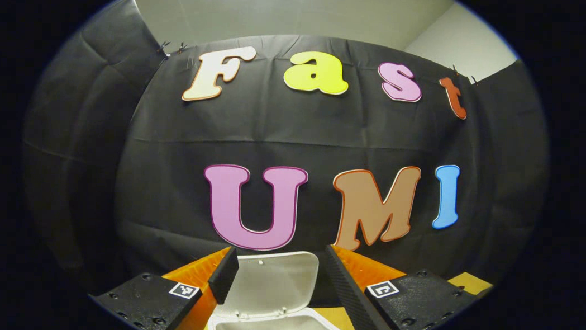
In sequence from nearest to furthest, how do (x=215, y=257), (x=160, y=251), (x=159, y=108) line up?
(x=215, y=257), (x=160, y=251), (x=159, y=108)

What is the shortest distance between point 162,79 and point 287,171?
28.65 inches

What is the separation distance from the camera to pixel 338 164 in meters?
0.483

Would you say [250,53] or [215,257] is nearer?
[215,257]

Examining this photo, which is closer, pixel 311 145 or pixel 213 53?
pixel 311 145

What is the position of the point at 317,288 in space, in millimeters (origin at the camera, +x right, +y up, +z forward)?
(91, -480, 459)

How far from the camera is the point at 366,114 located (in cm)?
51.1

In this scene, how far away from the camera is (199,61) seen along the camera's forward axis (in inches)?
22.10

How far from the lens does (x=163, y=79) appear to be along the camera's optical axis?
53.7 cm

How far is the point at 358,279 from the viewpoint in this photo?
8.0 centimetres

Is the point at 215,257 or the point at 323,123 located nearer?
the point at 215,257

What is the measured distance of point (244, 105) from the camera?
0.514m

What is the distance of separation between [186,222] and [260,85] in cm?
56.7

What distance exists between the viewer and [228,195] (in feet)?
1.574

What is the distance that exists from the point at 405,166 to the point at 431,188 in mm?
155

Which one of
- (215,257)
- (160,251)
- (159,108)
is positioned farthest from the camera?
(159,108)

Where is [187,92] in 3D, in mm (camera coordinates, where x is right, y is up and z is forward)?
(-393, 313, 527)

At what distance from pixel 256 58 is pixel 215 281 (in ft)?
2.405

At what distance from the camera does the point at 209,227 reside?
0.471m

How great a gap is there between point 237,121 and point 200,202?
0.998 feet

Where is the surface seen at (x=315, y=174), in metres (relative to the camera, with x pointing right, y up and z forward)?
(0.063, -0.030, 0.478)

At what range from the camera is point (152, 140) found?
495 mm

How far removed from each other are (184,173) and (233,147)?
19.4 cm
